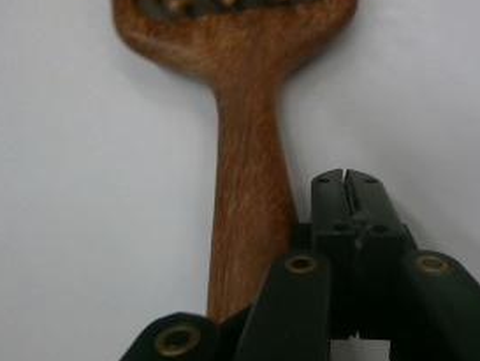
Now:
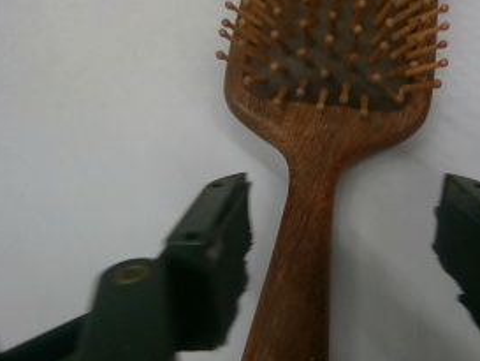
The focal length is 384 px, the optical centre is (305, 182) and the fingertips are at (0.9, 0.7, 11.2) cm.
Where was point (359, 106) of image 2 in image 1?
[278, 3]
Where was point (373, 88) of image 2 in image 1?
out of view
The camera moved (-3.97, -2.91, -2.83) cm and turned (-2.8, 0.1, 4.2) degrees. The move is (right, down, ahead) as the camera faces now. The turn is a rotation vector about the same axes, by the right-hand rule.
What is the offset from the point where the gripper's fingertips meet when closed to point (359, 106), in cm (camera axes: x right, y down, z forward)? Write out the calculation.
Match in image 1: (278, 3)
Lens distortion: small
Without the rotation = (278, 3) rotated by (2.8, -0.1, -4.2) degrees = (263, -18)
Parallax in y = -18 - 106 = -124 px
Pixels from centre = -18 - 182 = -200 px
Depth = (focal length × move down - pixels from centre × move ahead) / parallax = (384 × (-2.91) - (-200) × (-2.83)) / (-124) = (-1117.44 - 566) / (-124) = -1683.44 / (-124) = 13.6 cm
Right of the camera = (x - centre x) × depth / focal length = (359 - 305) × 13.6 / 384 = 1.9 cm
Down from the camera = (y - centre y) × depth / focal length = (106 - 182) × 13.6 / 384 = -2.7 cm
From the fingertips = (right, down, depth) - fingertips = (1.9, -2.7, 13.6) - (0.9, 0.7, 11.2) = (1.0, -3.4, 2.4) cm
Between the fingers? no
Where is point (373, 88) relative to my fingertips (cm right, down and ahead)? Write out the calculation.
Match in image 1: out of view, so can't triangulate
Depth by eye ≈ 14.0 cm
Right of the camera = (x - centre x) × depth / focal length = (373 - 305) × 14.0 / 384 = 2.5 cm
Down from the camera = (y - centre y) × depth / focal length = (88 - 182) × 14.0 / 384 = -3.4 cm
From the fingertips = (right, down, depth) - fingertips = (2.5, -3.4, 14.0) - (0.9, 0.7, 11.2) = (1.6, -4.1, 2.8) cm
Between the fingers? no
